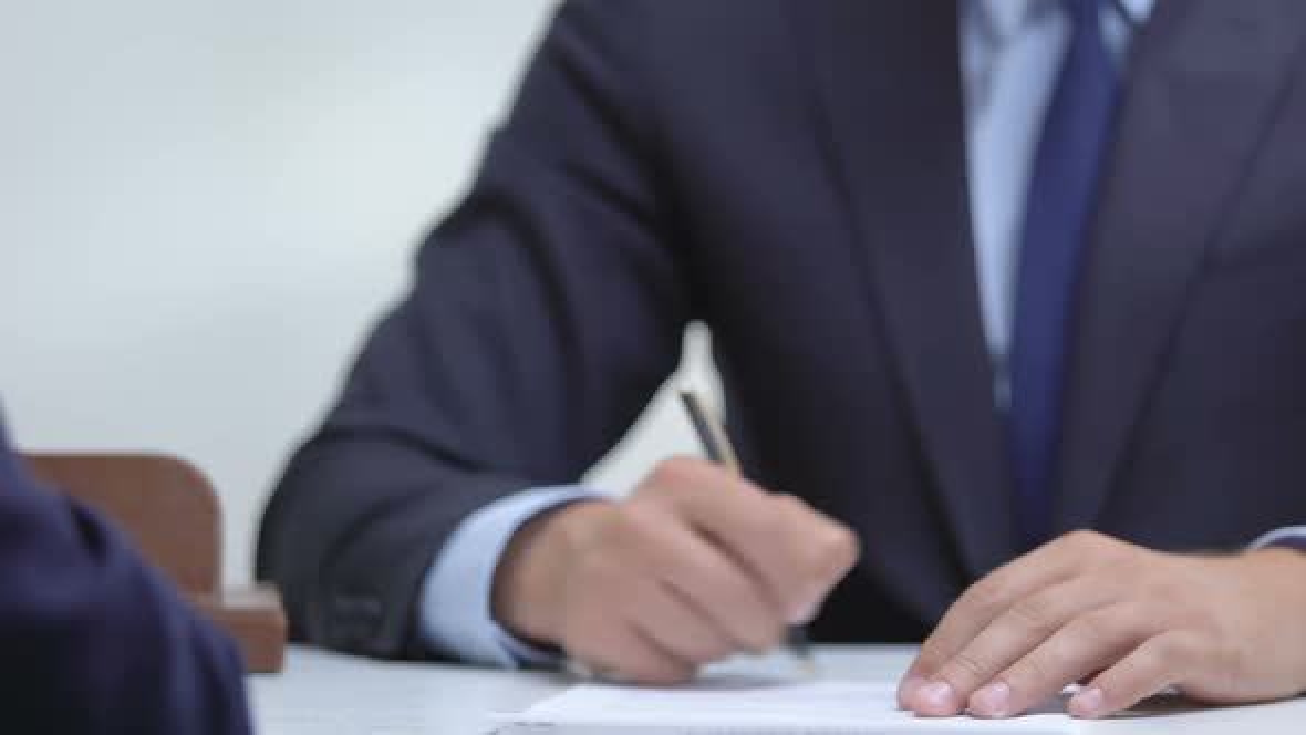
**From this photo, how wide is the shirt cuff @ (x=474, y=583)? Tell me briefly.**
Somewhere near 0.07 m.

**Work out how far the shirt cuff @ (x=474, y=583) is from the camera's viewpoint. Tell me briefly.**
Its depth is about 1.22 m.

